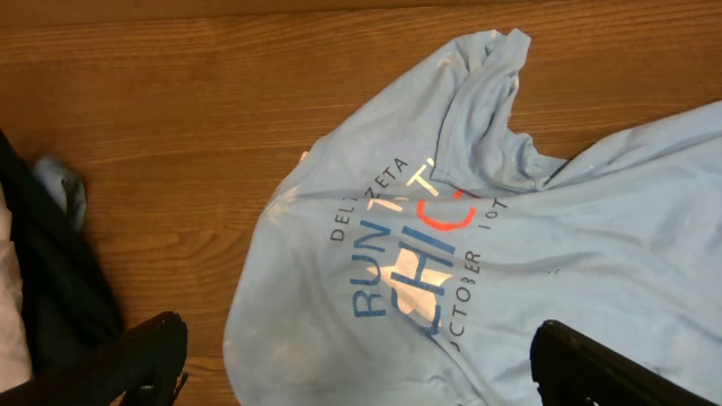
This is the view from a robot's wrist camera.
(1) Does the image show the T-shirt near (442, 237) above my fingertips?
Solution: Yes.
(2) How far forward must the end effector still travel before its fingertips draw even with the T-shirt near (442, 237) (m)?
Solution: Estimated 0.240m.
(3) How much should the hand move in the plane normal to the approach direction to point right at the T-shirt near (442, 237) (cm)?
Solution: Move the gripper 7.9cm to the right and 11.7cm down.
